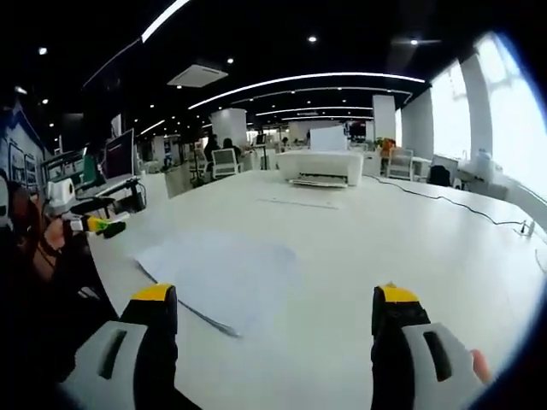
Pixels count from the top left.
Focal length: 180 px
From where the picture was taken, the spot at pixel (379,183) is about 818 millimetres away.
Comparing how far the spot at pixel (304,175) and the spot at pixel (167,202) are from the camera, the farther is the spot at pixel (304,175).
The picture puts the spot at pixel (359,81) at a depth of 3707 millimetres.
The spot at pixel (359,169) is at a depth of 730 millimetres.
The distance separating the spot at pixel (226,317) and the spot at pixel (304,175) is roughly 790 millimetres.
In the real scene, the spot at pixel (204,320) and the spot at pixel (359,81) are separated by 5657 millimetres, point to point.
